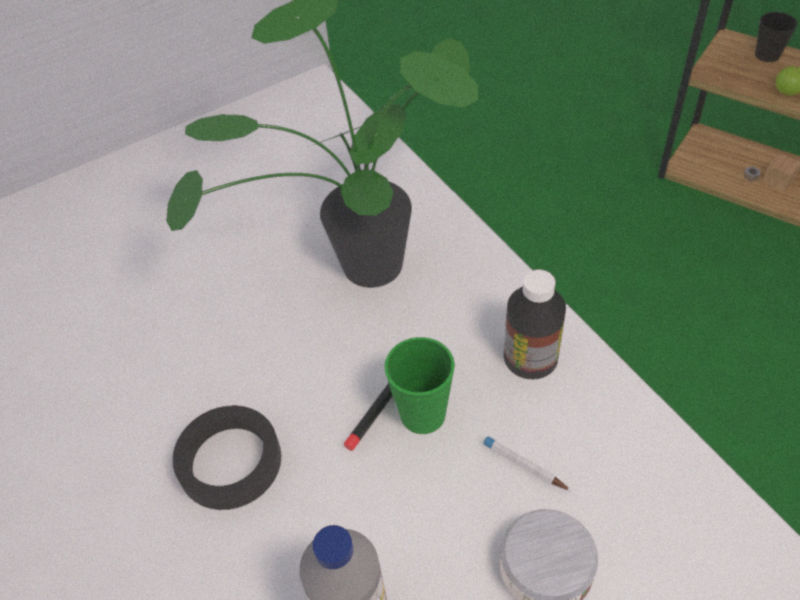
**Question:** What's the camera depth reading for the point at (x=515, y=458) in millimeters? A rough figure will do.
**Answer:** 815 mm

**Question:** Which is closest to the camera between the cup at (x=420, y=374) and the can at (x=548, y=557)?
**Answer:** The can

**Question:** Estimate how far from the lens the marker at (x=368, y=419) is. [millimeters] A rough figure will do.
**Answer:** 850 mm

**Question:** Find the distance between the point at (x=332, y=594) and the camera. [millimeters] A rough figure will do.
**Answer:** 636 mm

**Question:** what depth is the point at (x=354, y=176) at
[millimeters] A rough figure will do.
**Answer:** 871 mm

